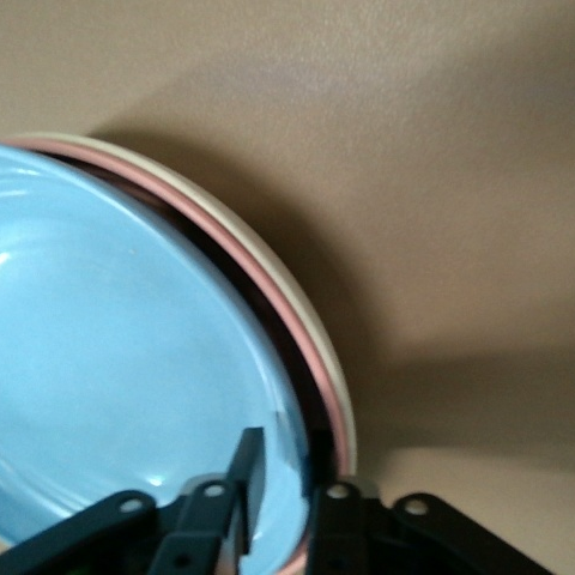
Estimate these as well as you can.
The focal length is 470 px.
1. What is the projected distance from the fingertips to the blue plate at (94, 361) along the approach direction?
2.1 centimetres more.
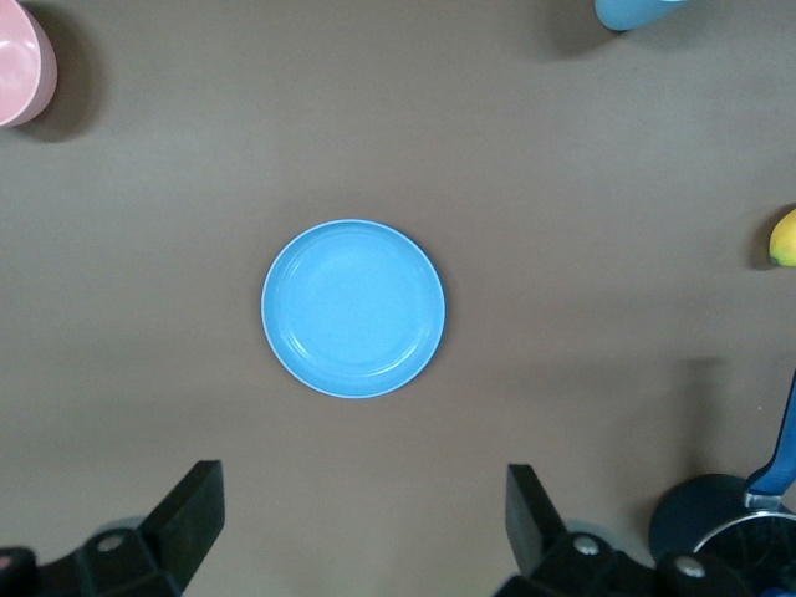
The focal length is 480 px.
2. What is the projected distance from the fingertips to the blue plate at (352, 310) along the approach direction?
38.4 centimetres more.
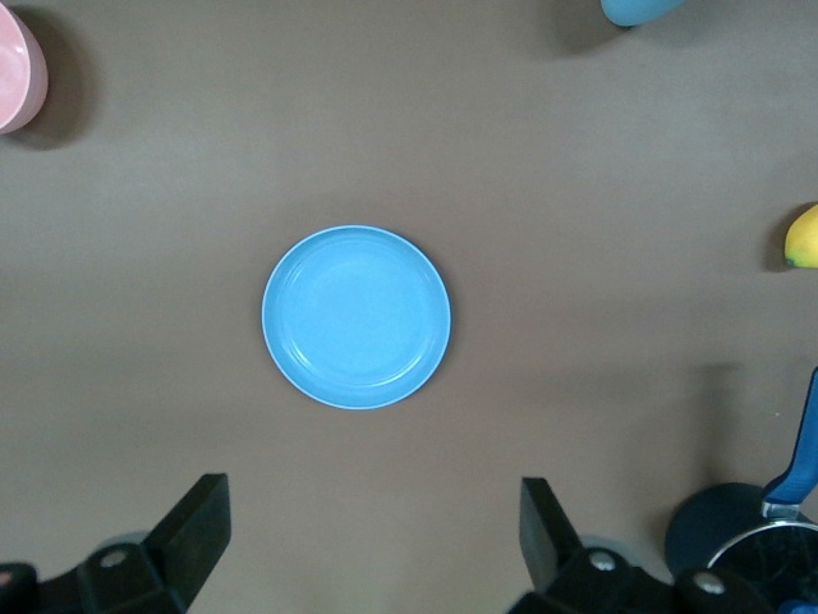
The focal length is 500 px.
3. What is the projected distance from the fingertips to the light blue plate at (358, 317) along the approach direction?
38.3 centimetres more.
